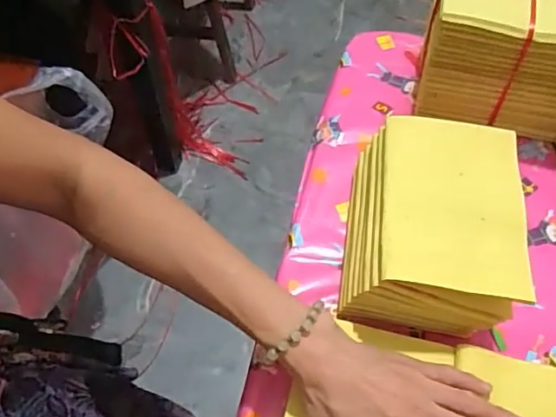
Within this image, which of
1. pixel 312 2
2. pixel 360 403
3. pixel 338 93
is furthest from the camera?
pixel 312 2

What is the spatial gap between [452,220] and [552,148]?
0.236 metres

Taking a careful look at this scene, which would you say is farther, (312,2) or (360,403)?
(312,2)

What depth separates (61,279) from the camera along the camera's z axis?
977 mm

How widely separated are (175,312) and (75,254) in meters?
0.367

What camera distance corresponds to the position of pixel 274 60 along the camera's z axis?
166.3 centimetres

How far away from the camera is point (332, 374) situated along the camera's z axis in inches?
14.93

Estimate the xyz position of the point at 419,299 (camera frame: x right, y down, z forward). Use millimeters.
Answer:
(110, 70, 412)

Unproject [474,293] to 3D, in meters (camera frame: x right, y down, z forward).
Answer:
(0.145, 0.062, 0.390)

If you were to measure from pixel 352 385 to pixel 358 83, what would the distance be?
0.370 metres

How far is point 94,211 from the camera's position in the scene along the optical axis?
388 millimetres

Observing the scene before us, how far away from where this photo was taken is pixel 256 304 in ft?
1.277

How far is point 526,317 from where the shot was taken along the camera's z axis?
47.9 centimetres

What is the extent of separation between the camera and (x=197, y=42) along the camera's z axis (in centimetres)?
173.2

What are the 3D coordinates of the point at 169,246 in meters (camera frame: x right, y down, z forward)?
(-0.077, 0.028, 0.390)

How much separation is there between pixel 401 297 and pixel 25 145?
0.942 feet

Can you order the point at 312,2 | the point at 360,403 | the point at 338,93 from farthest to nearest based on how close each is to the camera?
1. the point at 312,2
2. the point at 338,93
3. the point at 360,403

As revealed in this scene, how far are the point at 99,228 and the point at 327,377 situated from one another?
7.69 inches

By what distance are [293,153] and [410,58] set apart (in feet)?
2.835

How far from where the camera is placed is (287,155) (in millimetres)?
1496

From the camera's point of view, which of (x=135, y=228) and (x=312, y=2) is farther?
(x=312, y=2)

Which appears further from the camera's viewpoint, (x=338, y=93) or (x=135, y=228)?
(x=338, y=93)

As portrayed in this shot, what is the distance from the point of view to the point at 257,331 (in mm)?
388
